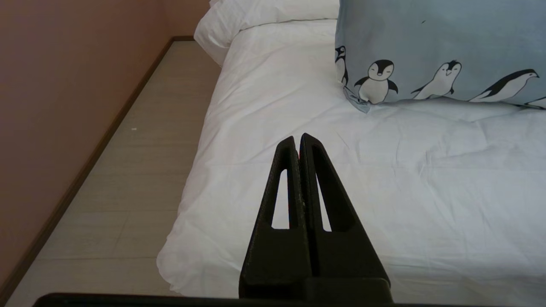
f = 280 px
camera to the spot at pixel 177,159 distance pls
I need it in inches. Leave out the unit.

52.6

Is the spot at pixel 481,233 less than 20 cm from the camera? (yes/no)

No.

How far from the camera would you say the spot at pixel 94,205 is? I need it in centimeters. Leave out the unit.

115.0

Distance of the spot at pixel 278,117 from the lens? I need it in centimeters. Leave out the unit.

56.9

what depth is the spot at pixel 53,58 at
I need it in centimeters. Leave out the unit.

112.6

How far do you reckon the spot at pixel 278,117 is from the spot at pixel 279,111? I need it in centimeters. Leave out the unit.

2.2

